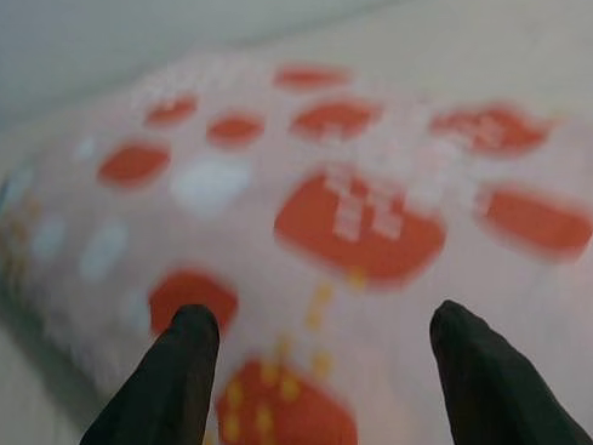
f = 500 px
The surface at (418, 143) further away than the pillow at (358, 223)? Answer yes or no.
Yes.
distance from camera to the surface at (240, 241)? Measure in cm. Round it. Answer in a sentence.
Looking through the camera, the surface at (240, 241) is about 26 centimeters away.
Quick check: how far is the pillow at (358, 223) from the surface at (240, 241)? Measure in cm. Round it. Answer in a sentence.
The actual distance between the pillow at (358, 223) and the surface at (240, 241) is close to 6 centimeters.
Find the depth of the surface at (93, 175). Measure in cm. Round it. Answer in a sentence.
From the lens, the surface at (93, 175) is about 36 centimeters away.
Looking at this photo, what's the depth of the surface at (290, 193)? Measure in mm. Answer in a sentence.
The surface at (290, 193) appears at a camera distance of 280 millimeters.
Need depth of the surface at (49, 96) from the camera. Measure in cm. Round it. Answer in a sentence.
In camera coordinates, the surface at (49, 96) has a depth of 79 centimeters.
